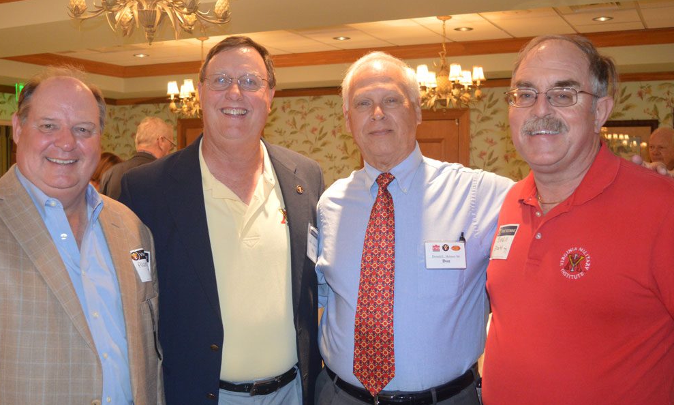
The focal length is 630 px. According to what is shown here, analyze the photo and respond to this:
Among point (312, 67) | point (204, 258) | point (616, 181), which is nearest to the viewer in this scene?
point (616, 181)

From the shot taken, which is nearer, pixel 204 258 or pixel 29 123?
pixel 29 123

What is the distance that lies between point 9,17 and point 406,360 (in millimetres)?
5557

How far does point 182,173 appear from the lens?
2.31 metres

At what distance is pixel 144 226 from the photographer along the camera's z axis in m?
2.16

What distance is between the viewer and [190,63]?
998 cm

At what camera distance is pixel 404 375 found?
6.84ft

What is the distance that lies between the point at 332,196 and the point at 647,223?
116cm

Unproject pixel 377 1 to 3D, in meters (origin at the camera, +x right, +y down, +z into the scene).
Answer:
(0.33, -1.61, 5.03)

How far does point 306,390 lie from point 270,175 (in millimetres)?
811

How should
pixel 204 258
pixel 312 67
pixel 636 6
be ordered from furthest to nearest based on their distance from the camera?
pixel 312 67
pixel 636 6
pixel 204 258

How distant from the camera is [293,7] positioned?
524cm

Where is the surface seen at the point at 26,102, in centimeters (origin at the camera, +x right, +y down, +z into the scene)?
(-93, -30, 184)

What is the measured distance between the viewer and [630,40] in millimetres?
7912

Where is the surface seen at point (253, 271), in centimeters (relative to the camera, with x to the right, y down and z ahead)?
(-29, 24, 221)

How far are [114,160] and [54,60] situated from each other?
14.6 ft

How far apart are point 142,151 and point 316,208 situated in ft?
13.6

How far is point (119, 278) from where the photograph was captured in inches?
74.2

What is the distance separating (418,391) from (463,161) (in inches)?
294

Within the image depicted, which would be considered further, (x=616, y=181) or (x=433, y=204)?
(x=433, y=204)

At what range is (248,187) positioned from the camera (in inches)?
93.7

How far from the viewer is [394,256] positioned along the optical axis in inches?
86.2
